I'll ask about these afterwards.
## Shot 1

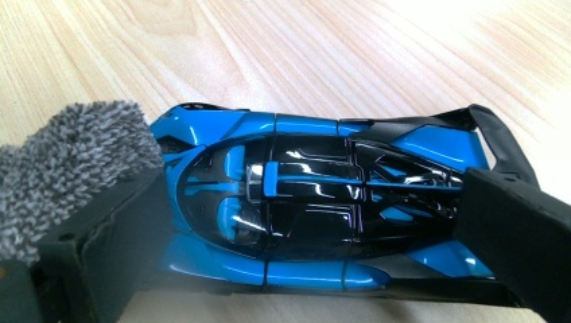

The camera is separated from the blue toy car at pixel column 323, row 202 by 8.9 cm.
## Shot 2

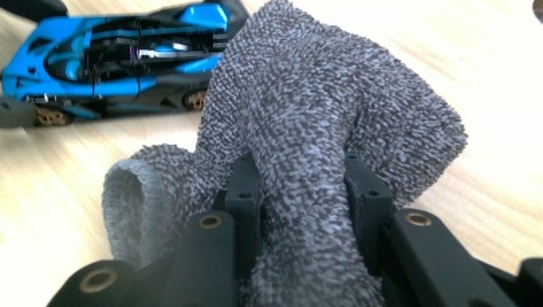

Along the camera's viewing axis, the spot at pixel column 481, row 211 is 15.2 cm out.
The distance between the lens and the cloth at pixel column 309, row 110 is 8.3 cm.
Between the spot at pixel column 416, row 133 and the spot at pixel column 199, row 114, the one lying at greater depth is the spot at pixel column 199, row 114.
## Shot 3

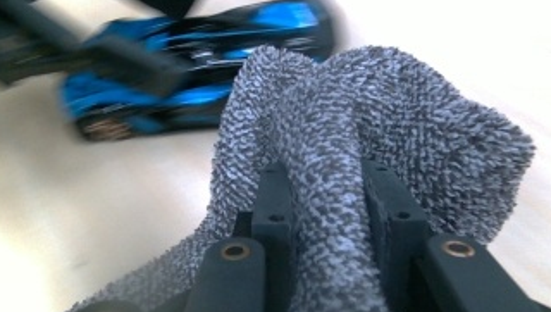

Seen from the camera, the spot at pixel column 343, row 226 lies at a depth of 6.8 cm.
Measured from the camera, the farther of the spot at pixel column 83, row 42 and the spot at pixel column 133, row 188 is the spot at pixel column 133, row 188.
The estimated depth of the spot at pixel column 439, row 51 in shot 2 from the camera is 19.7 cm.
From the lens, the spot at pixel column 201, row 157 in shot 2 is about 10.1 cm away.
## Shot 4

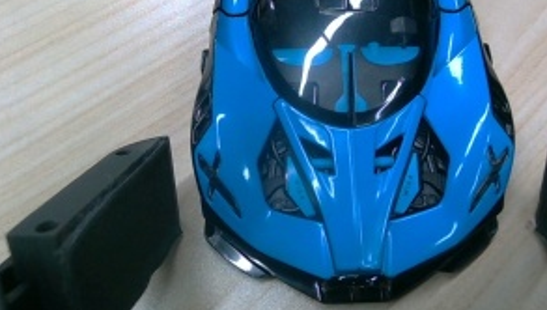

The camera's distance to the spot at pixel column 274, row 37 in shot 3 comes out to 18.8 cm.
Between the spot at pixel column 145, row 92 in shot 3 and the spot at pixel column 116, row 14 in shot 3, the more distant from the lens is the spot at pixel column 116, row 14 in shot 3.
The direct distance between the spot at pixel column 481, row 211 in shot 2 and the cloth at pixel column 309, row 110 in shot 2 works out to 12.8 cm.
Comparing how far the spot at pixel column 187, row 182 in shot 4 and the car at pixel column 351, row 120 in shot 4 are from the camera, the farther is the spot at pixel column 187, row 182 in shot 4.
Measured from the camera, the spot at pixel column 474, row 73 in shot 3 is 19.8 cm away.
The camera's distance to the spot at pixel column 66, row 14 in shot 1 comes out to 16.7 cm.
